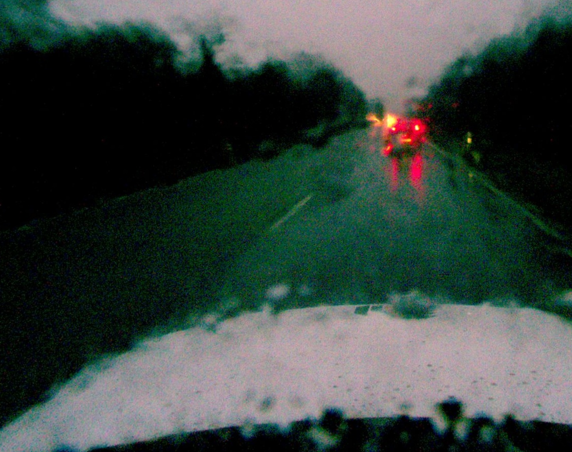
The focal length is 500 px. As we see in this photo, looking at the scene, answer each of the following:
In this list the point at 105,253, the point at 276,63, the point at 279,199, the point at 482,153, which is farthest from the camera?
the point at 276,63

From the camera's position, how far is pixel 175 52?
25.4 metres

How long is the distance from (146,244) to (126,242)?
0.39 m

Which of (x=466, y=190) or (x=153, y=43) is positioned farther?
(x=153, y=43)

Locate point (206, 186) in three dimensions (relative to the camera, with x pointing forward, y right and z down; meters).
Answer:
(12.47, -1.83, -0.96)

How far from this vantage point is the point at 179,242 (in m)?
7.02

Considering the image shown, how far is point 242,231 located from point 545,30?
19731 mm

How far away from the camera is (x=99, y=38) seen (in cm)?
1861

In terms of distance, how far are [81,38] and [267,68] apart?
24.6 m

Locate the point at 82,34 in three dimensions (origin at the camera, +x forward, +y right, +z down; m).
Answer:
(18.51, -7.20, -6.76)

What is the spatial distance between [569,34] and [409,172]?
32.7ft

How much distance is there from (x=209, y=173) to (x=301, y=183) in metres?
4.24

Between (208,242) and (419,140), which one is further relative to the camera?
(419,140)

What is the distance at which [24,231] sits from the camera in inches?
334

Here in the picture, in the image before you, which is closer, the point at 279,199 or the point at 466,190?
the point at 279,199

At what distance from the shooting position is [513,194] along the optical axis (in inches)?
364

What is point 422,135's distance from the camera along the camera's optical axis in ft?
74.8

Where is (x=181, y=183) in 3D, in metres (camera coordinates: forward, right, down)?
(13.89, -2.67, -1.16)

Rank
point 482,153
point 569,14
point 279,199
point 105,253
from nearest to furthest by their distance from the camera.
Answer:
point 105,253 < point 279,199 < point 482,153 < point 569,14

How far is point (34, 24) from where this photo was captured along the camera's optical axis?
588 inches

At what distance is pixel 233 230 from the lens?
7363mm

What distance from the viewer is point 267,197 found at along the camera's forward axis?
10038 mm

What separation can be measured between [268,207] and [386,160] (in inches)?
600
